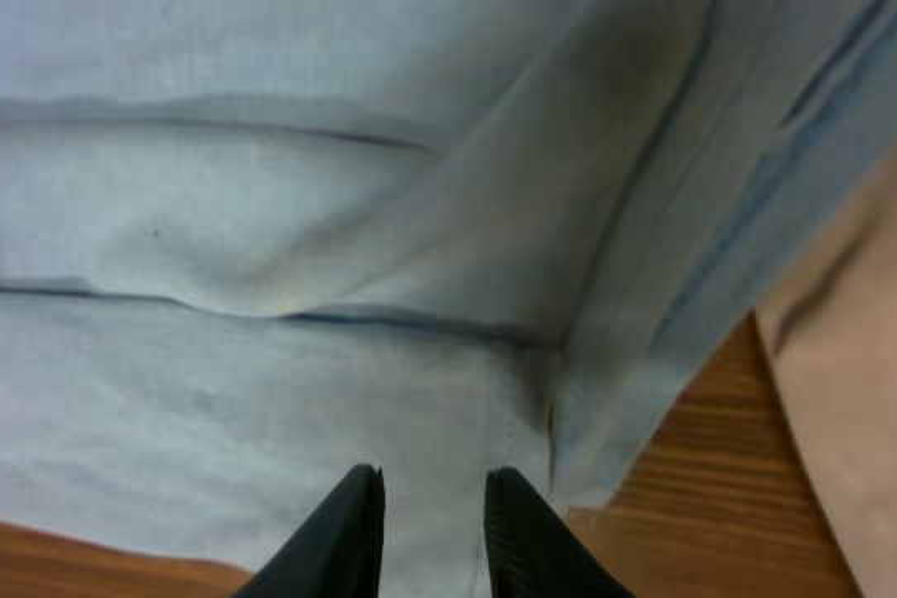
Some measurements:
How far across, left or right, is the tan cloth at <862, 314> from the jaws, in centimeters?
8.2 centimeters right, approximately.

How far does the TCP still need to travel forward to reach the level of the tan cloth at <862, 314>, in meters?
It's 0.019 meters.

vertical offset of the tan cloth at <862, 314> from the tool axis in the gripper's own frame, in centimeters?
It's 2.6 centimeters up.

